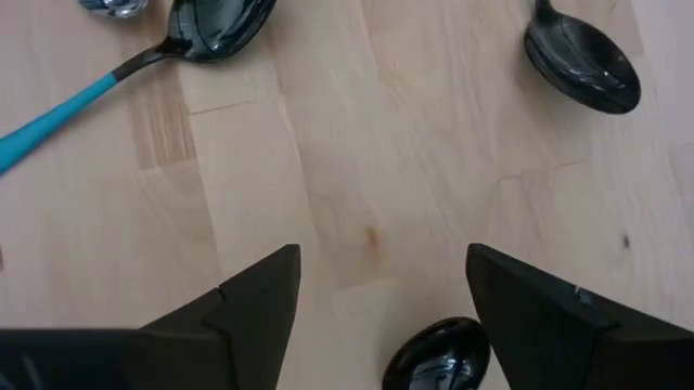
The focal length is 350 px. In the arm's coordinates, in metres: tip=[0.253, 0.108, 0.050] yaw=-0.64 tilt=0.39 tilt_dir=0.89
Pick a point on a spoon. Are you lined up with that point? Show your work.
Spoon: at (579, 60)
Where the gripper would land: (369, 238)
Gap right in the picture ≈ 0.091 m
Gap up in the picture ≈ 0.080 m
Picture right, in the arm's axes = (cos(yaw), sin(yaw)) = (cos(-0.64), sin(-0.64)) = (0.802, -0.597)
Picture up, in the arm's axes = (-sin(yaw), cos(yaw)) = (0.597, 0.802)
Move = gap right × picture right + gap up × picture up = 0.091 × (0.802, -0.597) + 0.080 × (0.597, 0.802) = (0.121, 0.010) m
Goal = tip + move = (0.253, 0.108) + (0.121, 0.010) = (0.374, 0.118) m
Distance to move = √(0.121² + 0.010²) = 0.121 m
Lined up (within 0.02 m)? 0.121 ≥ 0.02, so no
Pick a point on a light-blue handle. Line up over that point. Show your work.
Light-blue handle: at (20, 141)
Where the gripper would land: (369, 238)
Gap right in the picture ≈ -0.158 m
Gap up in the picture ≈ 0.043 m
Picture right, in the arm's axes = (cos(yaw), sin(yaw)) = (cos(-0.64), sin(-0.64)) = (0.802, -0.597)
Picture up, in the arm's axes = (-sin(yaw), cos(yaw)) = (0.597, 0.802)
Move = gap right × picture right + gap up × picture up = -0.158 × (0.802, -0.597) + 0.043 × (0.597, 0.802) = (-0.101, 0.129) m
Goal = tip + move = (0.253, 0.108) + (-0.101, 0.129) = (0.152, 0.237) m
Distance to move = √((-0.101)² + 0.129²) = 0.164 m
Already lined up (within 0.02 m)? 0.164 ≥ 0.02, so no
